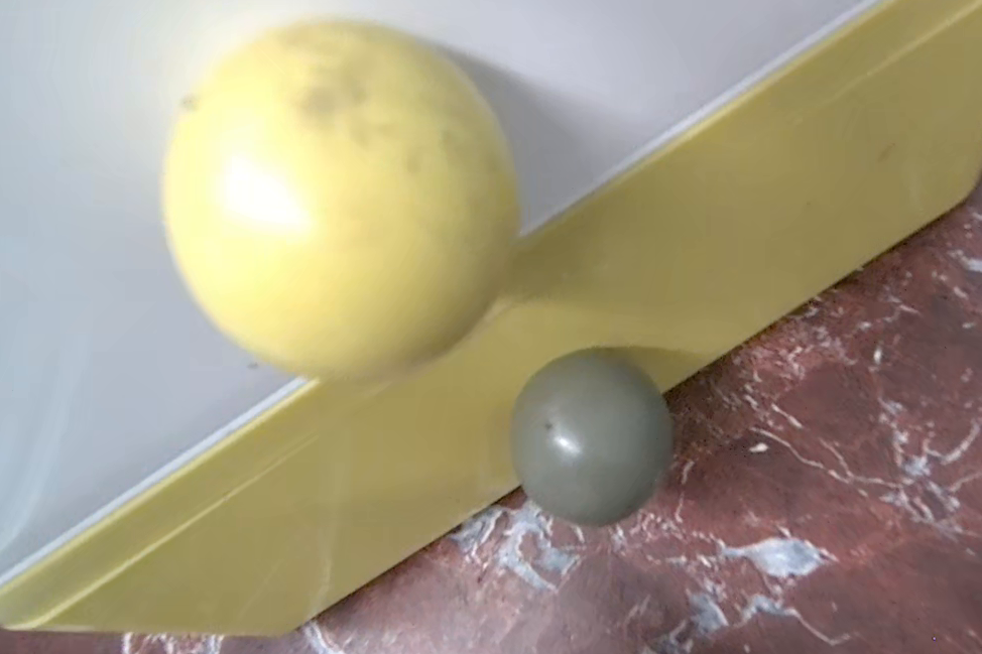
Which direction, left or right, in the image should the grey knob at pixel 591,438 be carried to place it onto the yellow knob at pixel 339,197?
[A] right [B] left
[B]

Suppose someone exchanges the positions of the yellow knob at pixel 339,197 and the grey knob at pixel 591,438; where would the yellow knob at pixel 339,197 sit relative to the grey knob at pixel 591,438 in the photo, left or right?
[A] left [B] right
[B]

If a point cloud filter discards everything nearer than a cutoff distance, which of the yellow knob at pixel 339,197 or the grey knob at pixel 591,438 could survive while the other is cut?
[A] the yellow knob [B] the grey knob
[B]

